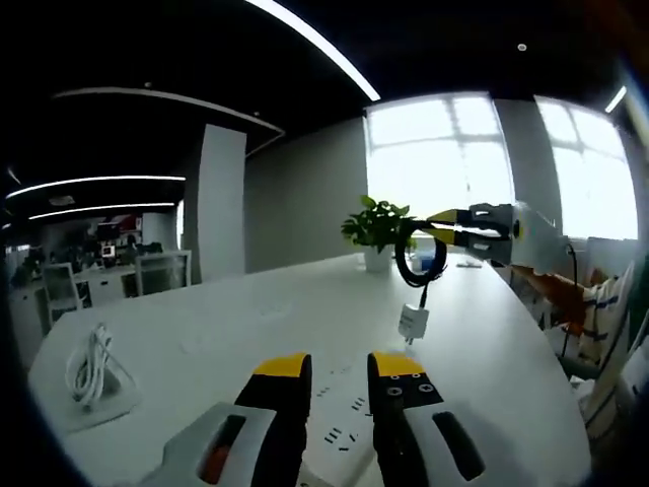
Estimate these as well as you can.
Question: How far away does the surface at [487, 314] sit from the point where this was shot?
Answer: 38.7 cm

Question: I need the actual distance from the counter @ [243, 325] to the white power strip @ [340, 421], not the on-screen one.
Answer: 32.9 cm

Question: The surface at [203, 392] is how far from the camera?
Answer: 19.3 cm

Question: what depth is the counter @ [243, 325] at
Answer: 41.8 cm

